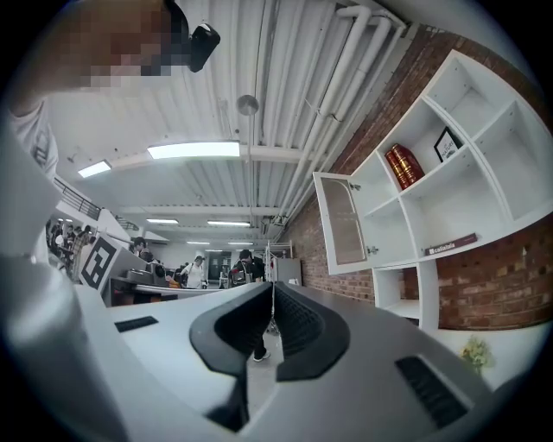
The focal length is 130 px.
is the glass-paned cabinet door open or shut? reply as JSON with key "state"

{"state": "open"}

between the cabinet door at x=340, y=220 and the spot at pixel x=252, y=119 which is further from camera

the spot at pixel x=252, y=119

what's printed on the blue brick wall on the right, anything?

The brick is reddish-brown, not blue; no print visible.

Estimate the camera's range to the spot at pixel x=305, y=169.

1.77 metres

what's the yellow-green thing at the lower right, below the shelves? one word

Plant

